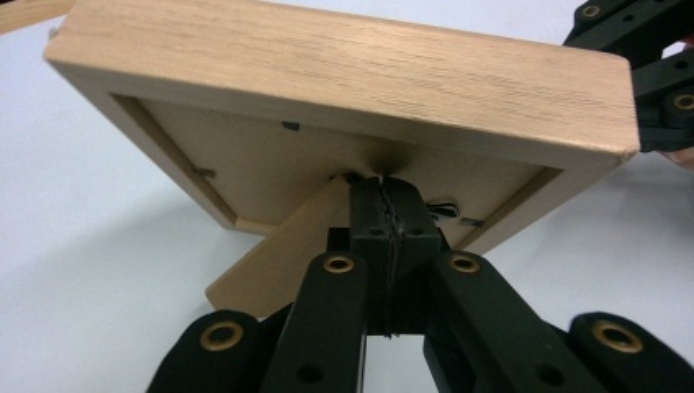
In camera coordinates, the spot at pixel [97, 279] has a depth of 16.6 cm.
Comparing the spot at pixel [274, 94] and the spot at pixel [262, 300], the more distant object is the spot at pixel [262, 300].
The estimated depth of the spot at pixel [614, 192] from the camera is 21.1 cm.
